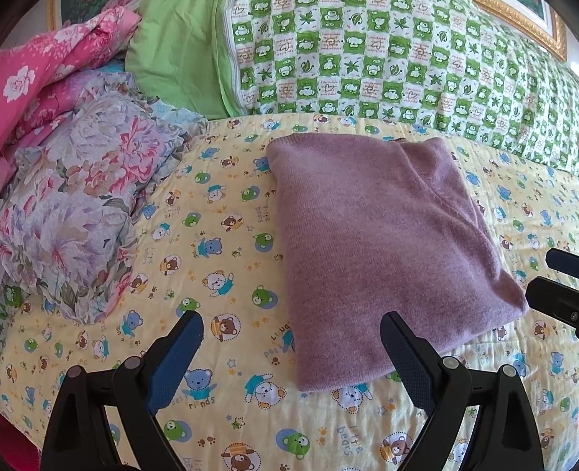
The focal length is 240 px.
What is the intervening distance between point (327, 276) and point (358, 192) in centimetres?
10.8

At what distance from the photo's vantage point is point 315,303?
0.190m

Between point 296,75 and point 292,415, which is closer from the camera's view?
point 292,415

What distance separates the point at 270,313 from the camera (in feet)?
0.781

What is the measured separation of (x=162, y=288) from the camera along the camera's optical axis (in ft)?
0.861

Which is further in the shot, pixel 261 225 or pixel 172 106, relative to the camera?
pixel 172 106

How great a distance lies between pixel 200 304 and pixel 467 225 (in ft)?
1.027

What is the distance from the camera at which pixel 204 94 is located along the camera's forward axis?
376 millimetres

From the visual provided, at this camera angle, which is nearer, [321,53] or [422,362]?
[422,362]

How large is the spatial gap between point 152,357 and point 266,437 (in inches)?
6.18

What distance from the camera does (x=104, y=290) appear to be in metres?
0.252

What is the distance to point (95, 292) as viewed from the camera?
246 mm

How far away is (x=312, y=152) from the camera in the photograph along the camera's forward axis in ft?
0.964

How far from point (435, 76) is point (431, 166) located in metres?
0.189

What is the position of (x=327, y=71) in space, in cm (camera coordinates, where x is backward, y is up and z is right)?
(-32.0, 27.2, 6.1)

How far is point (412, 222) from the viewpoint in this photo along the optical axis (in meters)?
0.220

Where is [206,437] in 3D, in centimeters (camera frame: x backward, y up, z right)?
(-14.6, -18.2, -7.7)

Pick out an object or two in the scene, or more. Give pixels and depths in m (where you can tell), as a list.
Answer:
- yellow bear-print bedsheet (219, 258): 0.289 m
- floral cushion (78, 219)
- green-and-white checked pillow (392, 62): 0.281 m
- purple knitted garment (377, 239): 0.209 m
